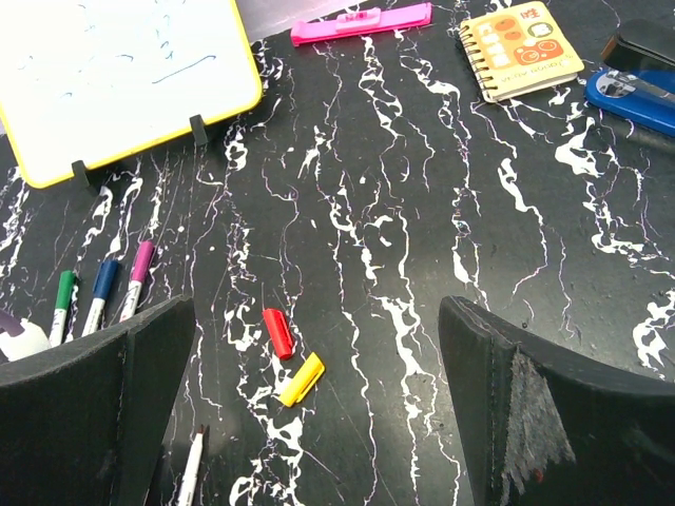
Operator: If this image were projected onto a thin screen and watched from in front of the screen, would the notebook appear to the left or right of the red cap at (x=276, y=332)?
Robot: right
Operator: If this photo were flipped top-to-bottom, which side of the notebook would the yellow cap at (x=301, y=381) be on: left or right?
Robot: left
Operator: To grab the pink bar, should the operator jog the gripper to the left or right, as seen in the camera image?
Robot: right
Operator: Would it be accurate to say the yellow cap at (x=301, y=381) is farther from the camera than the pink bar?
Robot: no
